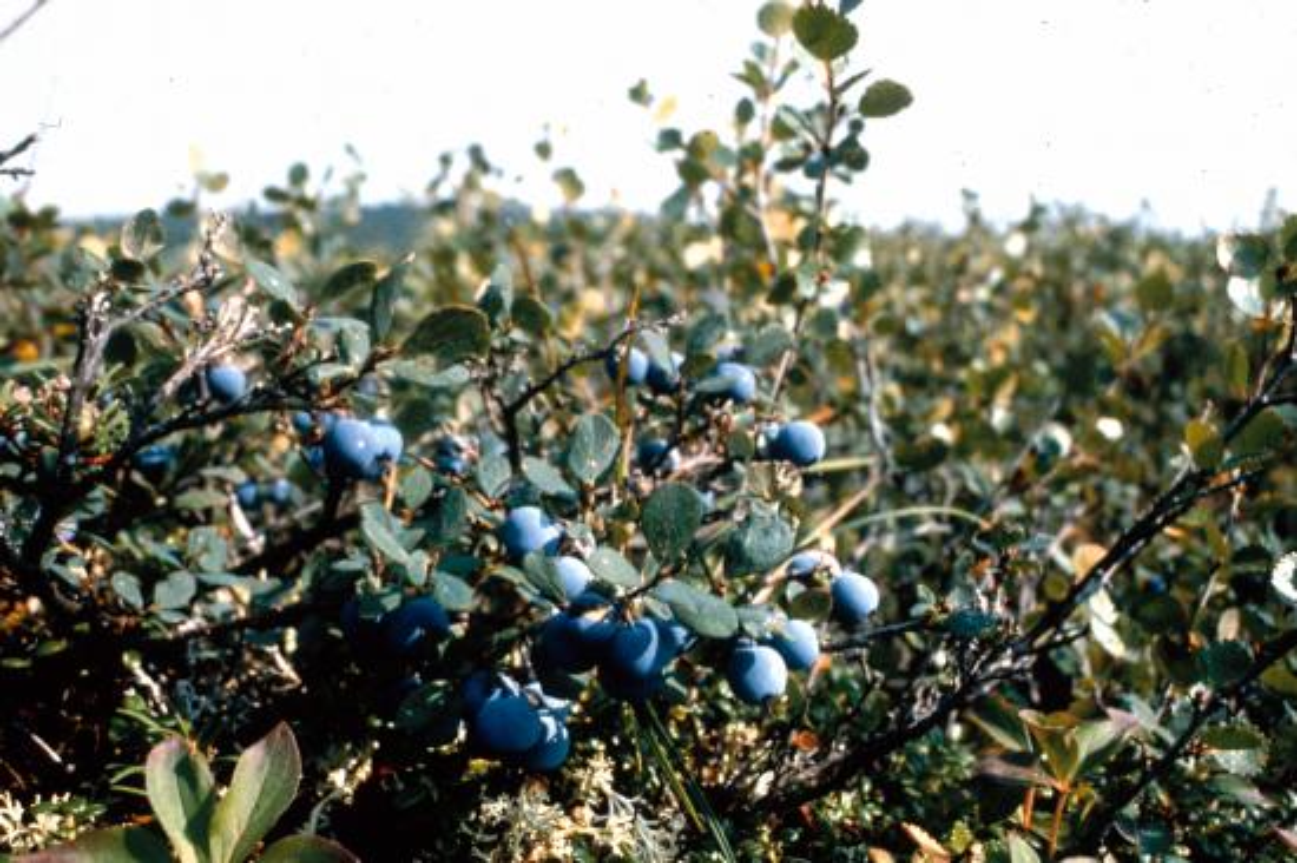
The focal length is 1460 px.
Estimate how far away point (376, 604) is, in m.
0.20
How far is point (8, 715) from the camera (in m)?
0.22
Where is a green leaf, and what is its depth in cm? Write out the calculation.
Location: (451, 336)
Endpoints: (402, 345), (489, 328)
Apparent size = √((489 − 402)² + (345 − 328)²) = 89 px
Real size ≈ 1.3 cm
Distance from the camera = focal length × real size / apparent size = 1460 × 1.3 / 89 = 21.3 cm
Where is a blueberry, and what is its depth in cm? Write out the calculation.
Location: (571, 642)
Endpoints: (534, 651), (616, 630)
Apparent size = √((616 − 534)² + (651 − 630)²) = 85 px
Real size ≈ 1.1 cm
Distance from the camera = focal length × real size / apparent size = 1460 × 1.1 / 85 = 18.9 cm
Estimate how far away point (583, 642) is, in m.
0.19
